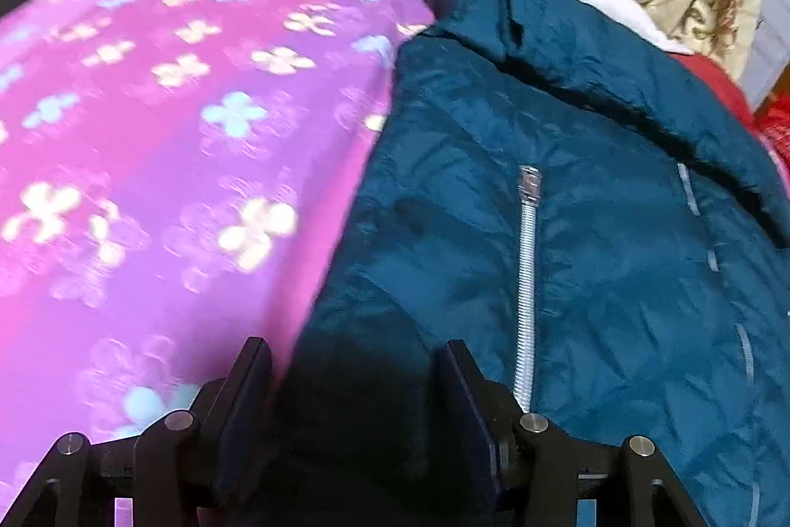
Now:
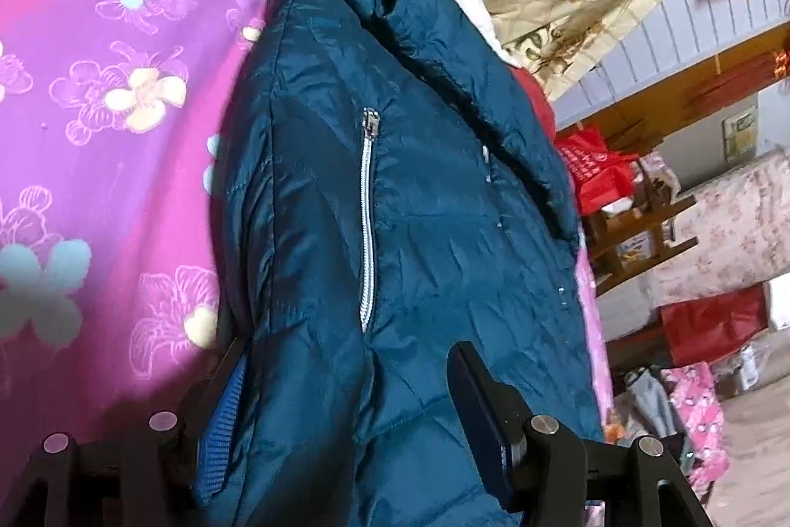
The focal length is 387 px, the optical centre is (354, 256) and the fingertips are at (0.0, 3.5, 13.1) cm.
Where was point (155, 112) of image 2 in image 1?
[261, 248]
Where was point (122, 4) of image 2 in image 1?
[227, 135]
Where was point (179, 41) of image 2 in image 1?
[286, 160]
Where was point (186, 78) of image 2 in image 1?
[294, 201]
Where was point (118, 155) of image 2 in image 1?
[234, 294]
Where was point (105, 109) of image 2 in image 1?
[219, 250]
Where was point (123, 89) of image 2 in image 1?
[235, 225]
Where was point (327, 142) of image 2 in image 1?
[459, 233]
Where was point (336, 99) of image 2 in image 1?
[469, 174]
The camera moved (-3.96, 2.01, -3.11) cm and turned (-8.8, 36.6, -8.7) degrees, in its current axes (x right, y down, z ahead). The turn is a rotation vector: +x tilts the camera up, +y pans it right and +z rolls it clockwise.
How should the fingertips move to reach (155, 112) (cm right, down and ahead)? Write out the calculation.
Match in image 1: (261, 248)
Lens distortion: too large to triangulate
Estimated depth ≈ 13.9 cm
Right of the camera ≈ -8.4 cm
Down from the camera ≈ -6.0 cm
From the fingertips = (right, down, depth) − fingertips = (-8.4, -6.0, 13.9) − (0.0, 3.5, 13.1) = (-8.4, -9.5, 0.8) cm
If I closed now, would that point be between the fingertips? no
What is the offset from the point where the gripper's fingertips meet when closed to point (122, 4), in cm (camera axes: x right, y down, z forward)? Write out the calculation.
Match in image 1: (227, 135)
Lens distortion: too large to triangulate
Estimated depth ≈ 14.1 cm
Right of the camera ≈ -12.0 cm
Down from the camera ≈ -13.0 cm
From the fingertips = (right, down, depth) − fingertips = (-12.0, -13.0, 14.1) − (0.0, 3.5, 13.1) = (-12.0, -16.5, 1.0) cm
If I closed now, would that point be between the fingertips? no
